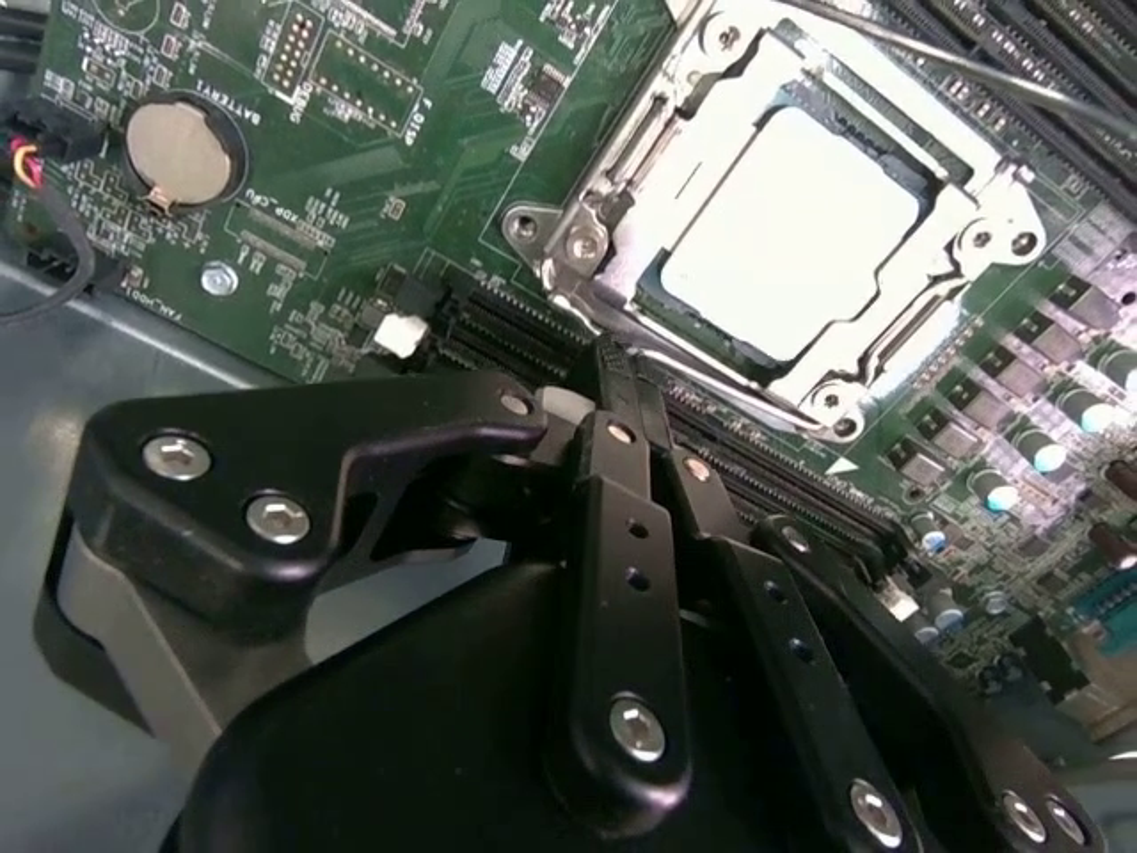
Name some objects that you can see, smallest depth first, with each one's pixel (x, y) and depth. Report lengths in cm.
silver screw: [635, 727], 6.2 cm
silver screw: [871, 807], 6.5 cm
silver screw: [278, 519], 6.9 cm
silver screw: [183, 459], 7.0 cm
silver screw: [1017, 809], 7.7 cm
silver screw: [1061, 816], 8.0 cm
green computer motherboard: [382, 137], 14.2 cm
silver screw: [217, 278], 15.5 cm
silver cylindrical capacitor: [1120, 366], 16.3 cm
silver cylindrical capacitor: [1093, 414], 16.6 cm
silver cylindrical capacitor: [1040, 450], 17.2 cm
silver cylindrical capacitor: [992, 489], 17.9 cm
silver cylindrical capacitor: [930, 534], 18.6 cm
silver cylindrical capacitor: [1120, 553], 18.6 cm
silver cylindrical capacitor: [944, 612], 20.1 cm

